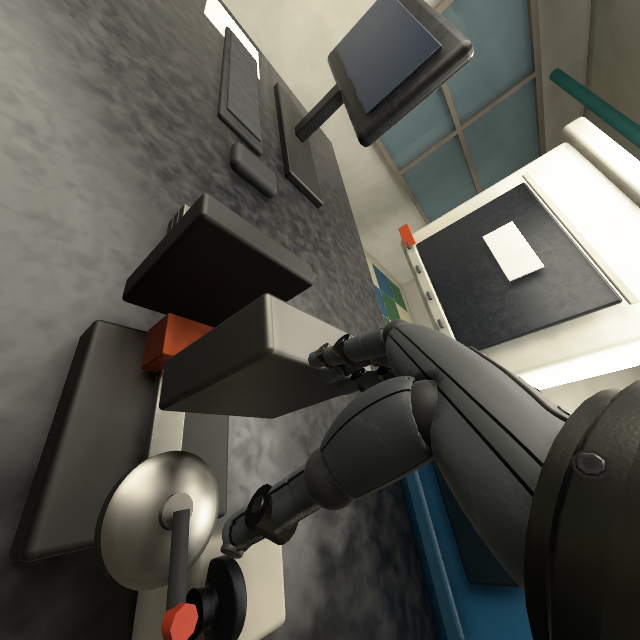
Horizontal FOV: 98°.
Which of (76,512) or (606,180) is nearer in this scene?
(76,512)

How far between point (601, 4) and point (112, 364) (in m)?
4.553

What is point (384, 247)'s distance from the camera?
4.990 m

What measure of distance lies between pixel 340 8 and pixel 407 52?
7.060 feet

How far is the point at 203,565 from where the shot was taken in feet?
0.898

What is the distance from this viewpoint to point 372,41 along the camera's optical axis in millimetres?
1205

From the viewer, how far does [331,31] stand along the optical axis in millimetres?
2480

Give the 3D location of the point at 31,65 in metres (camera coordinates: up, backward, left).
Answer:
(0.445, -0.483, 0.505)

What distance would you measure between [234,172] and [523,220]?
2.280 m

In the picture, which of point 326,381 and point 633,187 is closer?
point 326,381

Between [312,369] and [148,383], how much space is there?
26.8cm

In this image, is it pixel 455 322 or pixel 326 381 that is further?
pixel 455 322

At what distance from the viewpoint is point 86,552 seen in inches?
11.73

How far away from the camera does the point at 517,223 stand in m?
2.176

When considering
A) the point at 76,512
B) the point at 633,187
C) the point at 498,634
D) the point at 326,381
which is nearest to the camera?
the point at 326,381

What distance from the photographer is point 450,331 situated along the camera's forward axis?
2203 millimetres

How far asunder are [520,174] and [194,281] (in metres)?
3.004

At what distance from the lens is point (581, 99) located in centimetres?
265.6

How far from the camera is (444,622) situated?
0.664 meters

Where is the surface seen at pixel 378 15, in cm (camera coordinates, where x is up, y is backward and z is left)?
(136.9, -124.3, -26.3)

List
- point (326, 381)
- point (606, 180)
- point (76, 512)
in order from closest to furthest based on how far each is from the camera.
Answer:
point (326, 381), point (76, 512), point (606, 180)

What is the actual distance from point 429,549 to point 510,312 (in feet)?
5.958

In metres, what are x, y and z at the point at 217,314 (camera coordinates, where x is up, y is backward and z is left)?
(0.009, -0.433, 0.161)
